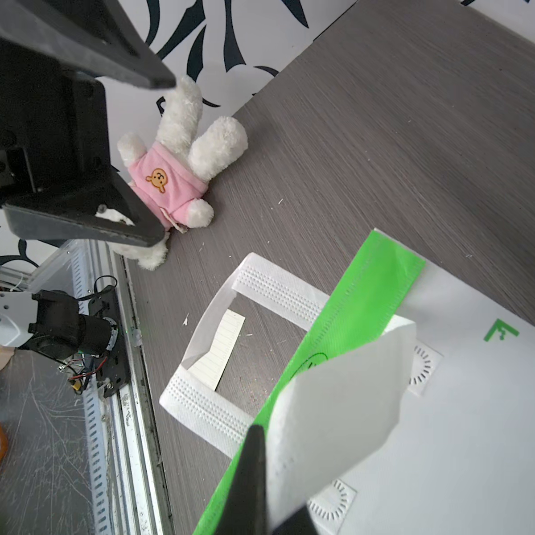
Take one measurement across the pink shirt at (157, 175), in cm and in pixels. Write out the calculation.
Actual size ≈ 11.2 cm
Endpoints: (141, 158), (187, 208)
Apparent size = √((187 - 141)² + (208 - 158)²) = 68 px
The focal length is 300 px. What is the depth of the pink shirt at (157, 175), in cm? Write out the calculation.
Distance = focal length · actual size / apparent size = 300 · 11.2 / 68 = 49.4 cm
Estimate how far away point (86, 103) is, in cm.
16.9
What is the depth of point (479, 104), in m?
0.394
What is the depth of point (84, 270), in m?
0.671
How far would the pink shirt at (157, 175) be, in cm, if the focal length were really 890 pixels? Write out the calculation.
Distance = focal length · actual size / apparent size = 890 · 11.2 / 68 = 146.6 cm
